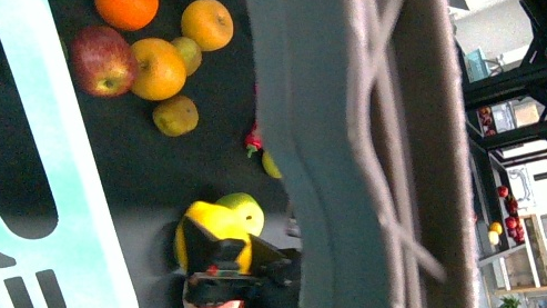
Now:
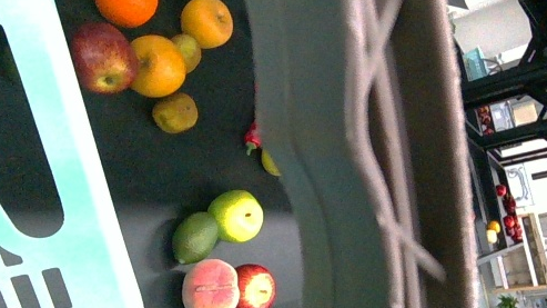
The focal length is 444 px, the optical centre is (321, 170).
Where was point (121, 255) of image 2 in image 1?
[119, 260]
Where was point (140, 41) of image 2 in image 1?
[140, 44]
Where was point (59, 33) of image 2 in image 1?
[54, 37]
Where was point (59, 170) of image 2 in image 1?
[56, 175]
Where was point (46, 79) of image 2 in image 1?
[42, 84]
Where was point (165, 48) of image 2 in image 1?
[166, 51]
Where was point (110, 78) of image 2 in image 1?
[110, 81]
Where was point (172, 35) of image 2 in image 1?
[172, 37]
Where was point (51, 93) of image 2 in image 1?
[48, 98]
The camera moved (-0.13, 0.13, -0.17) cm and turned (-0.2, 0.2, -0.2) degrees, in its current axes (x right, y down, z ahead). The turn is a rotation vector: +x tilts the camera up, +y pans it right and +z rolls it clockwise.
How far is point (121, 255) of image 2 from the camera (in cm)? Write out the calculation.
Same point in image 1: (119, 260)
Lens distortion: small
With the camera's turn undone = (119, 260) rotated by (0.2, -0.2, 0.2) degrees = (117, 258)
Disparity in x = 117 - 121 = -4 px, too small to triangulate
Estimated depth: about 20.9 cm
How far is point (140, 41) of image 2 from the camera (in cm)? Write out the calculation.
Same point in image 1: (140, 44)
Lens distortion: small
With the camera's turn undone = (140, 44) rotated by (0.2, -0.2, 0.2) degrees = (138, 42)
Disparity in x = 138 - 140 = -2 px, too small to triangulate
Estimated depth: about 57.2 cm
